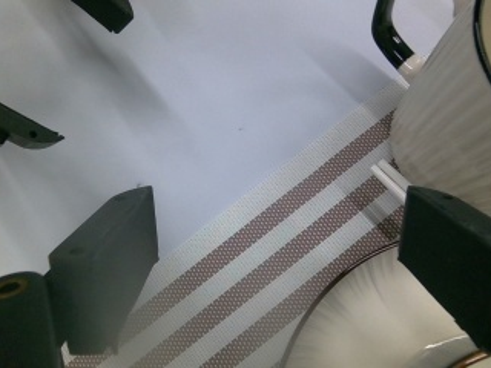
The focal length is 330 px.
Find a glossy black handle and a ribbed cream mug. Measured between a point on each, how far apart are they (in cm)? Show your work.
Glossy black handle: pixel (392, 43), depth ≈ 17.7 cm
Ribbed cream mug: pixel (484, 132), depth ≈ 10.9 cm
Offset across the image ≈ 5.8 cm
Depth offset = 17.7 − 10.9 = 6.8 cm
Total distance = √(offset across the image² + depth offset²) = √(5.8² + 6.8²) = 8.9 cm
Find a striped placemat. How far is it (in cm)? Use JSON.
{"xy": [230, 292], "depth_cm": 18.6}
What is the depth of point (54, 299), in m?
0.063
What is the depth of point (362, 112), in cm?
20.1
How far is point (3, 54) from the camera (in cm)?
24.3
